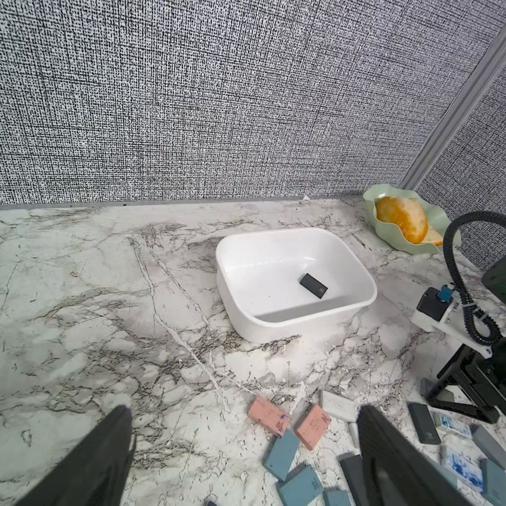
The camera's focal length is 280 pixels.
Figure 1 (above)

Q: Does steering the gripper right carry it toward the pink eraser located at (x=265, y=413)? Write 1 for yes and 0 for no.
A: 1
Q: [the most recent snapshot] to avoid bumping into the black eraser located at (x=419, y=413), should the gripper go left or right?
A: Left.
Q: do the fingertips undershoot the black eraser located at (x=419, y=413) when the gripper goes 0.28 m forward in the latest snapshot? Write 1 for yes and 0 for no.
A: 0
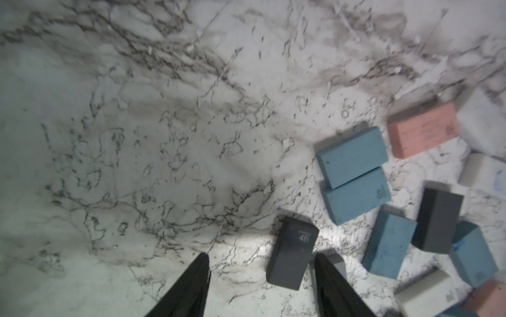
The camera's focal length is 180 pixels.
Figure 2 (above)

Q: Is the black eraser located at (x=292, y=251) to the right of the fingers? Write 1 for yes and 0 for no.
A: 1
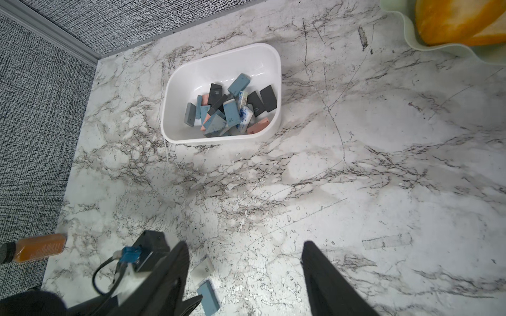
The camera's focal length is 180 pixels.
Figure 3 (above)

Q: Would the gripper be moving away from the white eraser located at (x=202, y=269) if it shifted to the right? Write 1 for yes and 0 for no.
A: 1
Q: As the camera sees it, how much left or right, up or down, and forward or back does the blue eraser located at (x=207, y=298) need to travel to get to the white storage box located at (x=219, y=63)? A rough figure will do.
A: Right 0.01 m, up 0.41 m and forward 0.05 m.
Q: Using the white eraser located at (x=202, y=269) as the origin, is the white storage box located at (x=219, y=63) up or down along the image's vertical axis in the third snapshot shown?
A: Up.
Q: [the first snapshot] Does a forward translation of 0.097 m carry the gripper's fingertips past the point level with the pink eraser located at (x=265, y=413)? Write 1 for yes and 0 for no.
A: 0
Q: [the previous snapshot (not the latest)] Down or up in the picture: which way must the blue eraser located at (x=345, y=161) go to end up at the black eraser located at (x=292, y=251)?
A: Down.
